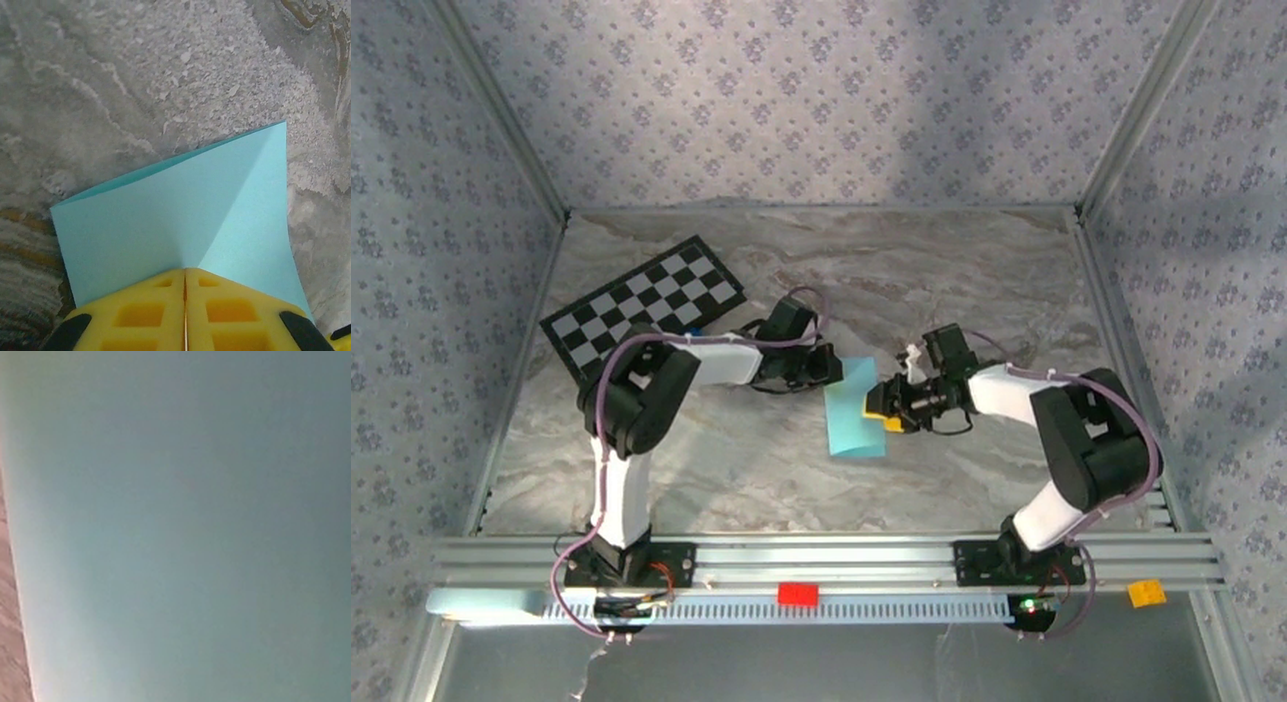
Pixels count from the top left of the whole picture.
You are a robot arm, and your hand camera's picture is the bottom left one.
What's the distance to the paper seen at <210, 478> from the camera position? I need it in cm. about 10.2 cm
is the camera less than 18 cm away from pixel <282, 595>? yes
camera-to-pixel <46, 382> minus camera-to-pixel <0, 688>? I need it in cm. about -9.4 cm
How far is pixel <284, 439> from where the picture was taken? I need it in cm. about 9.1 cm
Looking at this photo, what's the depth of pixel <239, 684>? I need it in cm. about 11.2 cm
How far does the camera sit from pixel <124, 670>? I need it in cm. about 13.2 cm
